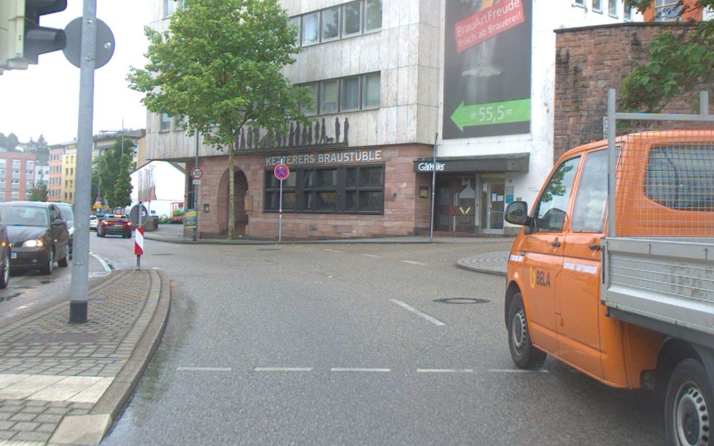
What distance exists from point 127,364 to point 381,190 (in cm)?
3187

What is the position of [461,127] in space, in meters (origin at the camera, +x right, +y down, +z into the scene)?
(4.41, -3.82, 37.16)

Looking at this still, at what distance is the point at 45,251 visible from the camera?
58.7 feet

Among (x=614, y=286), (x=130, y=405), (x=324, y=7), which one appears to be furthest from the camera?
(x=324, y=7)

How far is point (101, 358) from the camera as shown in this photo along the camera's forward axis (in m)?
8.31

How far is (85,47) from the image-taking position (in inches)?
400

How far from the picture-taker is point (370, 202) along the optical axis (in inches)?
1592

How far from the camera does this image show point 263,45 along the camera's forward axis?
39512 mm

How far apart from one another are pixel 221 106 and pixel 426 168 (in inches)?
442

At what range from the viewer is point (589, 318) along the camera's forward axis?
6.27 meters

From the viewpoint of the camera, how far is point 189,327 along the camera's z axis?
11.2 m

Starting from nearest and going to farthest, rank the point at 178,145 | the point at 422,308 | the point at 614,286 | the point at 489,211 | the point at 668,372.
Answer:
the point at 668,372
the point at 614,286
the point at 422,308
the point at 489,211
the point at 178,145

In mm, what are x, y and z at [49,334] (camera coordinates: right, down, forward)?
(-3320, 1143, 9717)

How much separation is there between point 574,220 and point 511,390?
1.42 m

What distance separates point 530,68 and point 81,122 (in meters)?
26.8

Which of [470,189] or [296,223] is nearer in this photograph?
[470,189]

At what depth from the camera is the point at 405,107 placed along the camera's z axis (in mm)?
37976

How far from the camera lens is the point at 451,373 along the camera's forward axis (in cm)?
807

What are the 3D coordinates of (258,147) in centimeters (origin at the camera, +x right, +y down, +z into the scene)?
(-512, -378, 4603)

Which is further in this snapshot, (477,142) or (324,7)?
(324,7)

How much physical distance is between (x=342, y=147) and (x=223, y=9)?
804cm

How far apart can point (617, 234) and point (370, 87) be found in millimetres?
34383

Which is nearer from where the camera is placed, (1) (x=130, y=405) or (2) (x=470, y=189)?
(1) (x=130, y=405)
